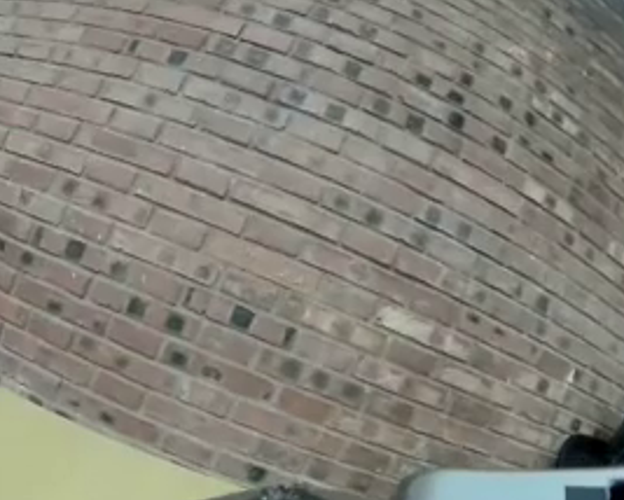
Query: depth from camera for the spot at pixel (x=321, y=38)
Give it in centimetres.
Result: Approx. 79.6 centimetres
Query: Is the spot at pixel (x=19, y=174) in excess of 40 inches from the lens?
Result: No
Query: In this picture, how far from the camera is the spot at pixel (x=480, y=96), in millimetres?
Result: Approx. 829 millimetres
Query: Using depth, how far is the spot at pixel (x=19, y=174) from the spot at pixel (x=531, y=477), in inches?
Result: Approx. 38.5 inches
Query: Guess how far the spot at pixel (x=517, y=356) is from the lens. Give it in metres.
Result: Approx. 0.754 metres
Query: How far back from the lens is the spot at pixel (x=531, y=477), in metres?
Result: Approx. 0.096 metres
